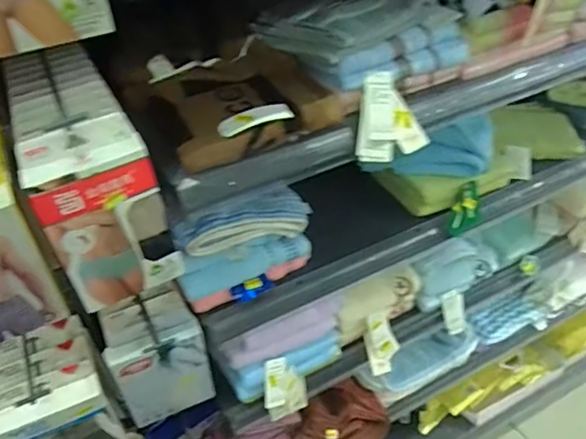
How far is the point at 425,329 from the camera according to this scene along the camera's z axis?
3.385ft

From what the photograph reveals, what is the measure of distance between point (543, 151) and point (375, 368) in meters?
0.50

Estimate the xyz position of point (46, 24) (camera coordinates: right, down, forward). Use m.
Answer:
(-0.194, -0.153, 0.380)

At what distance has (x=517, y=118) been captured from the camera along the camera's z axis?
1.06m

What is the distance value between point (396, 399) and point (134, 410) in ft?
2.22

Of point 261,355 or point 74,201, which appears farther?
point 261,355

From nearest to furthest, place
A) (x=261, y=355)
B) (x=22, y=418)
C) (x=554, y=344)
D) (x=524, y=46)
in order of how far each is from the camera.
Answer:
(x=22, y=418) < (x=524, y=46) < (x=261, y=355) < (x=554, y=344)

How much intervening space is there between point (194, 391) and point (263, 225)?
28.7cm

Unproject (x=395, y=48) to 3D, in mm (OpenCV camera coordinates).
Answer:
(120, -203, 606)

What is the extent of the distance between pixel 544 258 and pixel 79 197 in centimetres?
99.4

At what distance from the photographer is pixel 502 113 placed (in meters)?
1.08

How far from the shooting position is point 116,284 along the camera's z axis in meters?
0.54

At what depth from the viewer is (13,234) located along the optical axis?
1.503ft

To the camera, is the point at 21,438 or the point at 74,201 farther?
the point at 21,438

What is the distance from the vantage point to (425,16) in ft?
2.03

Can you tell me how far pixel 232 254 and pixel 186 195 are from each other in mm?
183

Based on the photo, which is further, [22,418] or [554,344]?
[554,344]

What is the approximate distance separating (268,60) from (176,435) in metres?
0.64

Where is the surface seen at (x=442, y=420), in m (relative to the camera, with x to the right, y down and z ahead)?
(0.414, 0.563, 1.471)

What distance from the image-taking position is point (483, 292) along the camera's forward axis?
1065mm

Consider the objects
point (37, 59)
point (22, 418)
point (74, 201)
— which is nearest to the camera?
point (74, 201)

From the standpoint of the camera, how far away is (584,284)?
133.5 centimetres

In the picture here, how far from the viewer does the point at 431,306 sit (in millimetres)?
1014
